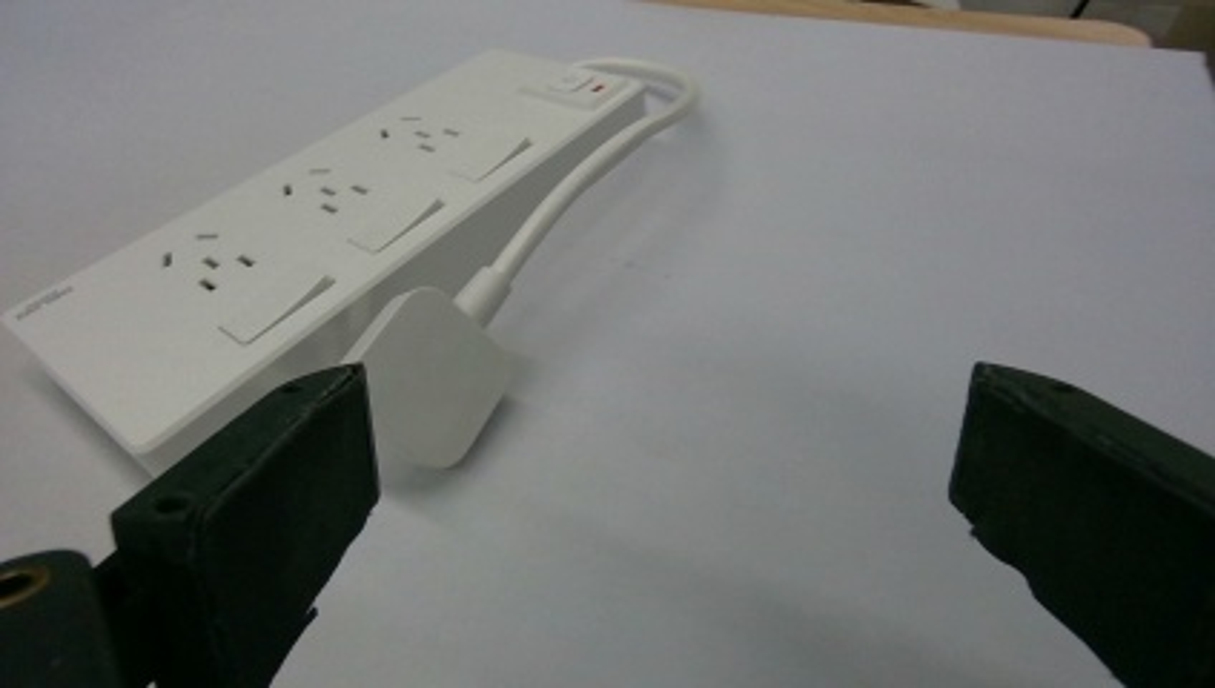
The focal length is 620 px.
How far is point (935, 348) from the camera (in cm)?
17.7
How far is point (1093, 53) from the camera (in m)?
0.30
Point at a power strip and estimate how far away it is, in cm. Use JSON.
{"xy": [233, 302], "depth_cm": 17.3}
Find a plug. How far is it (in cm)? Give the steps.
Position in the image: (436, 365)
Endpoints: (365, 333), (478, 435)
Size in pixels = sqrt((478 - 365)^2 + (435 - 333)^2) = 152 px
Physical size: about 3.7 cm
Depth = focal length * physical size / size in pixels = 620 * 3.7 / 152 = 15.1 cm
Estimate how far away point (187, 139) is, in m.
0.30
